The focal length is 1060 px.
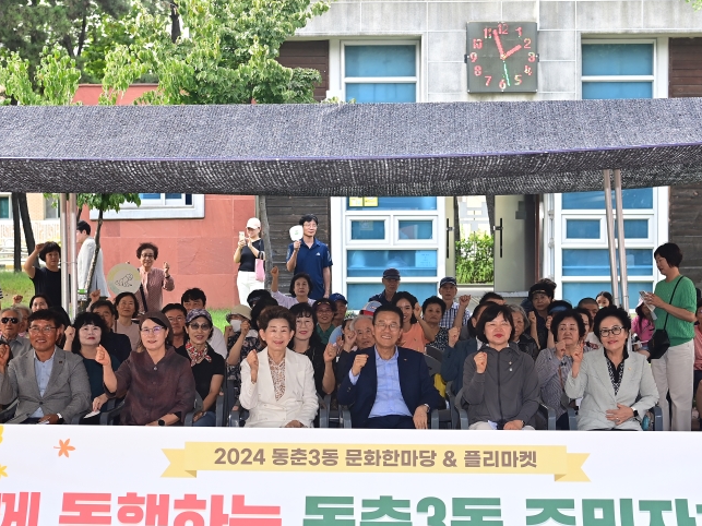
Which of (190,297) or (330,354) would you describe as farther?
(190,297)

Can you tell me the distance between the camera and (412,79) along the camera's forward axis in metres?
15.9

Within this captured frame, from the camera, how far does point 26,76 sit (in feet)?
41.1

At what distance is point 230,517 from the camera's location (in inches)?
189

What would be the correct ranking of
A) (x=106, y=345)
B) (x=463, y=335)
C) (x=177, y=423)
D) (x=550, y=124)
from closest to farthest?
(x=550, y=124) < (x=177, y=423) < (x=106, y=345) < (x=463, y=335)

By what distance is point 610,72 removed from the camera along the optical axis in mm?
16009

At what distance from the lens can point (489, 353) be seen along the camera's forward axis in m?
5.85

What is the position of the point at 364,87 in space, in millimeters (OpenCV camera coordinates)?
(199, -2656, 16004)

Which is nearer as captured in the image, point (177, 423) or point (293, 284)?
point (177, 423)

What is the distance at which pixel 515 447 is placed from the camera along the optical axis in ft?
15.8

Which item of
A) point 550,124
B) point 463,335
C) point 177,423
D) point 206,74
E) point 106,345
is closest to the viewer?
point 550,124

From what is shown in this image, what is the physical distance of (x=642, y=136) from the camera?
4.57m

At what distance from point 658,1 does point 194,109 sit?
1222 centimetres

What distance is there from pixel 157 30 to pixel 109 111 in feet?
30.0

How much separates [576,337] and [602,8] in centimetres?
1018

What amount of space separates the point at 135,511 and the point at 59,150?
1.67 m

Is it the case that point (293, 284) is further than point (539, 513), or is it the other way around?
point (293, 284)

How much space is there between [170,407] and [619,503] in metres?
2.61

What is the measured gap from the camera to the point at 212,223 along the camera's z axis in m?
17.4

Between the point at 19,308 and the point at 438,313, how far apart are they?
10.4 feet

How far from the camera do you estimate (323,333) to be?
8.19 m

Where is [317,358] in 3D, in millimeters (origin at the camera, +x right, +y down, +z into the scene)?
(-229, 647, 7165)

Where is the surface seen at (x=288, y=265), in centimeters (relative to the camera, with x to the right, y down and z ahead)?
(-59, 3, 1009)
